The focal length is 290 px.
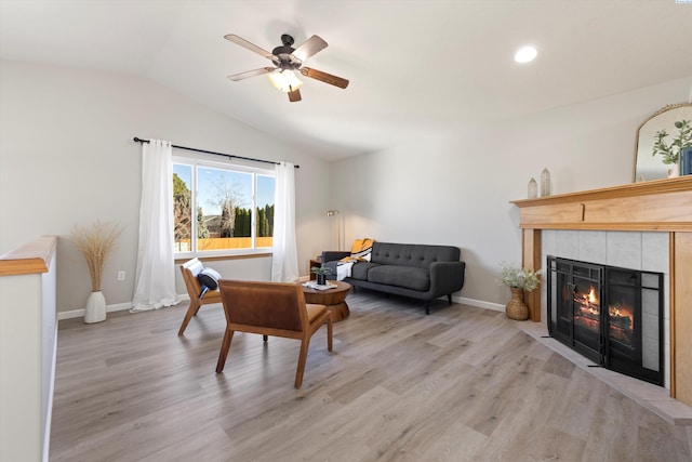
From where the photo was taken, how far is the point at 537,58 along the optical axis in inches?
101

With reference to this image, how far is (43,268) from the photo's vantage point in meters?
1.14

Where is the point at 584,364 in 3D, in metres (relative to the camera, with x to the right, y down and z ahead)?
(1.94, 1.08, 2.38)

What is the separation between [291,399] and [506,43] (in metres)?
3.20

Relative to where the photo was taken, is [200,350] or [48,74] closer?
[200,350]

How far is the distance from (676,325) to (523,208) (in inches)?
69.0

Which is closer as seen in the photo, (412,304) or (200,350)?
(200,350)

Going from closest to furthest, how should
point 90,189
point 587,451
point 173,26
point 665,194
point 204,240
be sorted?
point 587,451
point 665,194
point 173,26
point 90,189
point 204,240

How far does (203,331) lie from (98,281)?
5.35ft

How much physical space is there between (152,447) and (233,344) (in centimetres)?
131

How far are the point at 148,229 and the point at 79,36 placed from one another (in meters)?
2.25

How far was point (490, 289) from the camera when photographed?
12.9 ft

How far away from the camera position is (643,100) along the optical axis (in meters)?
2.79

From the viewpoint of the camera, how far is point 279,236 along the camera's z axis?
5.42 m

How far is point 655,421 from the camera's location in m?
1.71

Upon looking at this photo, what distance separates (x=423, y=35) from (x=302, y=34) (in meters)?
1.11

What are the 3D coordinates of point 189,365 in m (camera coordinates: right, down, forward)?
(-1.28, 1.10, 2.39)

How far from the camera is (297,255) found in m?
5.74

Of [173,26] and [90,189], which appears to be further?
[90,189]

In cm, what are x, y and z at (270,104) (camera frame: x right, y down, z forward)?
(-108, -182, 421)

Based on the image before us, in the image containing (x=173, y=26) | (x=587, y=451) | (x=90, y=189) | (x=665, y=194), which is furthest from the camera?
(x=90, y=189)

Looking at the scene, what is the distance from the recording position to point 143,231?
4.02 metres

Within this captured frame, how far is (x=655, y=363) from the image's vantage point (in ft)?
6.84
